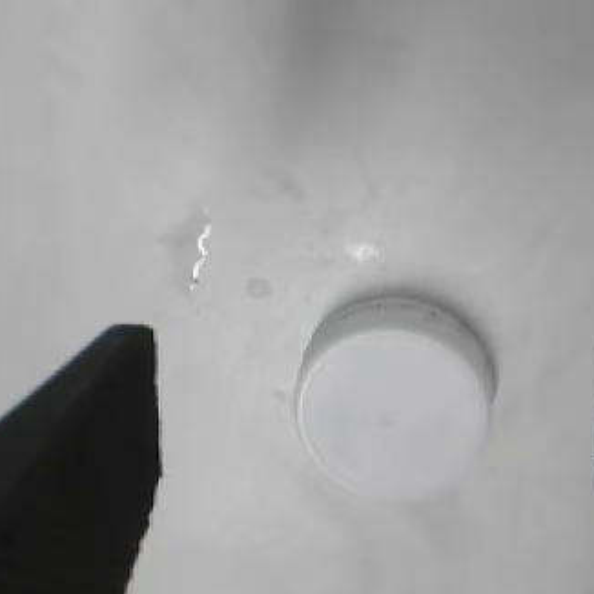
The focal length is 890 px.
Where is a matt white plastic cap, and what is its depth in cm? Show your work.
Position in the image: (396, 383)
Endpoints: (380, 499), (408, 298)
Span in pixels = √((408 - 380)² + (499 - 298)²) = 203 px
Actual span ≈ 4.2 cm
Distance = focal length · actual span / span in pixels = 890 · 4.2 / 203 = 18.4 cm
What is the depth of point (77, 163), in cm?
17.2
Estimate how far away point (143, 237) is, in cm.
17.6
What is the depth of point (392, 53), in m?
0.157
